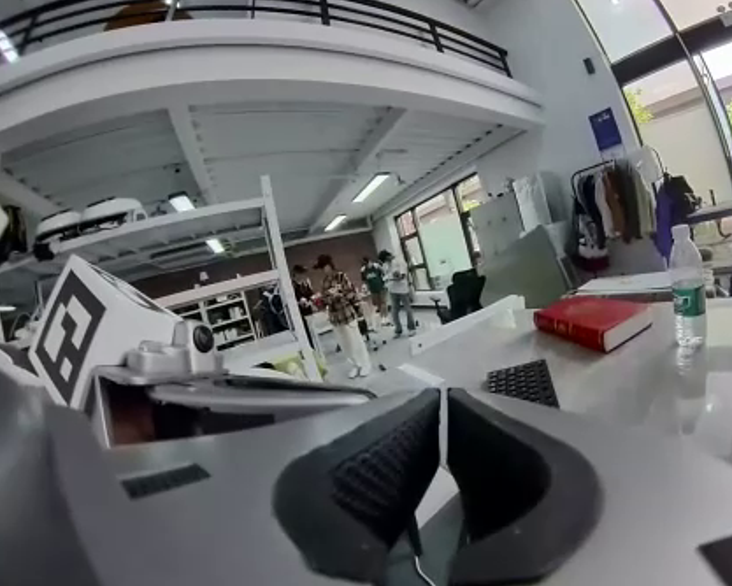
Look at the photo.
What's the range from the camera to the surface at (639, 325)? In m, please. Round it.
0.4 m
Which of the surface at (660, 414) and the keyboard at (523, 383) is the camera farther from?
the keyboard at (523, 383)
Depth of the surface at (580, 132) from the viewer? In m, please. Round it.
2.0 m
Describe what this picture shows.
A black gripper is over a light table with a red book, a plastic bottle and a black keyboard, in a large white room with shelves, hanging clothes and several people in the background.
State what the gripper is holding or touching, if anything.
The gripper doesn't appear to be holding any object.
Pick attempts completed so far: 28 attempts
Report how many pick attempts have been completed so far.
28 pick attempts have been completed so far.
Work out how far the surface at (399, 190) is from the camera's viewpoint. In m, please. Round it.
4.6 m
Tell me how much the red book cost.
Can't tell from the photo.
